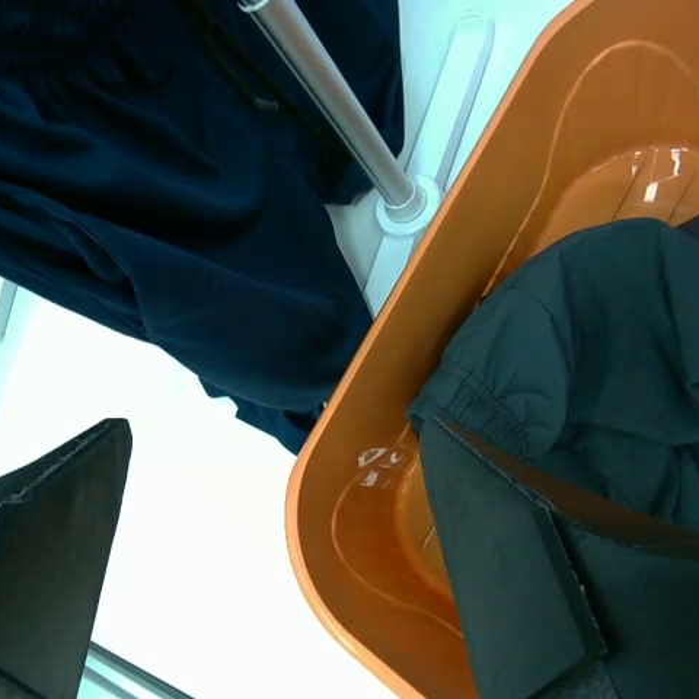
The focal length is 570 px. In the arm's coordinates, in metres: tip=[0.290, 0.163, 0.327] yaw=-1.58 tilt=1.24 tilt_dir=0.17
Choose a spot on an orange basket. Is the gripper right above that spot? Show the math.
Orange basket: pixel (615, 124)
Where the gripper would land: (480, 503)
Error right in the image ≈ 0.125 m
Error up in the image ≈ 0.234 m
Image right, in the arm's axes = (cos(yaw), sin(yaw)) = (cos(-1.58), sin(-1.58)) = (-0.009, -1.000)
Image up, in the arm's axes = (-sin(yaw), cos(yaw)) = (1.000, -0.009)
Move = error right · image right + error up · image up = 0.125 · (-0.009, -1.000) + 0.234 · (1.000, -0.009) = (0.233, -0.127) m
New position = tip + move = (0.290, 0.163) + (0.233, -0.127) = (0.523, 0.036) m
Distance to move = √(0.233² + (-0.127)²) = 0.265 m
Lined up (within 0.02 m)? 0.265 ≥ 0.02, so no
